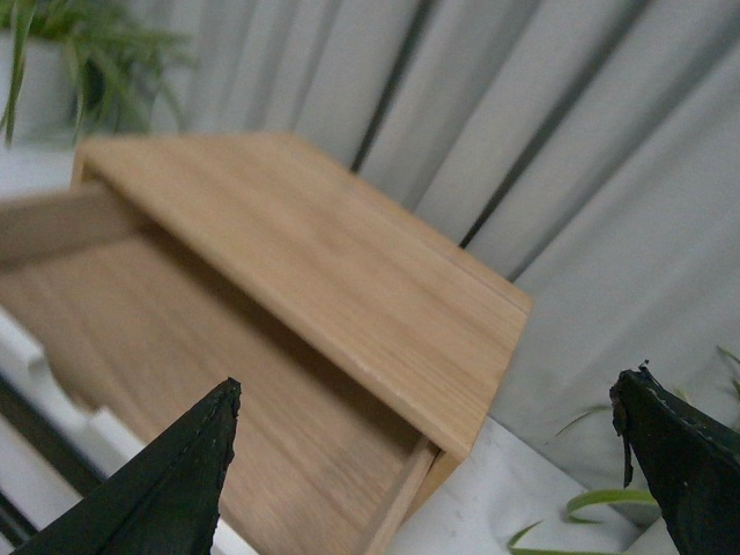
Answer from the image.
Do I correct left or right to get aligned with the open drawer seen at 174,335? Left, no doubt.
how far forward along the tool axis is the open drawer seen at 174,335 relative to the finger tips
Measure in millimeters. Around 202 mm to go.
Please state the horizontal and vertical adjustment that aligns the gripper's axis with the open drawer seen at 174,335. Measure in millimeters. Move the gripper 156 mm to the left and 137 mm down.
